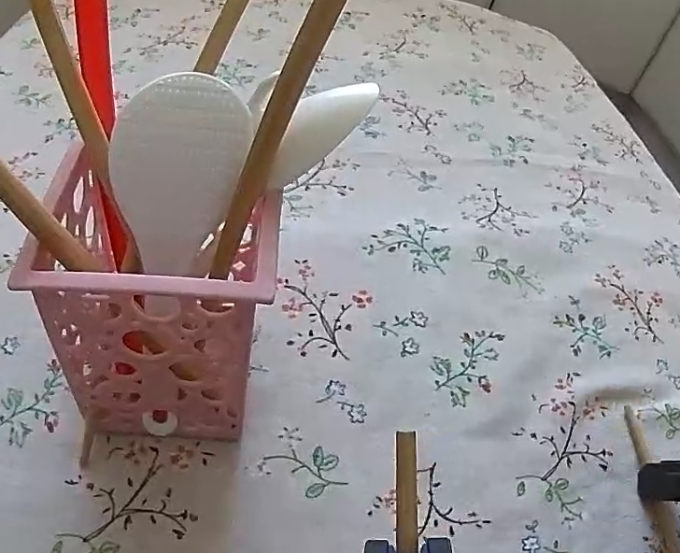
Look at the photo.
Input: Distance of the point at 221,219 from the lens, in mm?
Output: 186 millimetres or so.
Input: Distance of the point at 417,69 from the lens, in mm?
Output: 479 millimetres or so.
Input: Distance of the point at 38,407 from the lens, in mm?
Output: 222 millimetres or so.
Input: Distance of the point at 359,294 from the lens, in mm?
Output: 295 millimetres or so.
